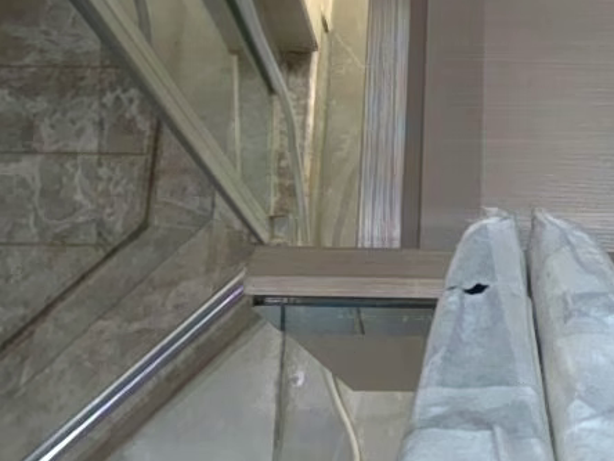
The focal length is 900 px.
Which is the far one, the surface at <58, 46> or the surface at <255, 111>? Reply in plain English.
the surface at <58, 46>
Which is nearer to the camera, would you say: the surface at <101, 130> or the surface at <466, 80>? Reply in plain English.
That's the surface at <466, 80>.
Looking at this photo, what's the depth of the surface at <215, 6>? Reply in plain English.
It's roughly 55.9 cm from the lens.
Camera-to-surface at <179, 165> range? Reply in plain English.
Its depth is about 75.1 cm.
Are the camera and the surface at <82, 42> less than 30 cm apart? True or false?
false
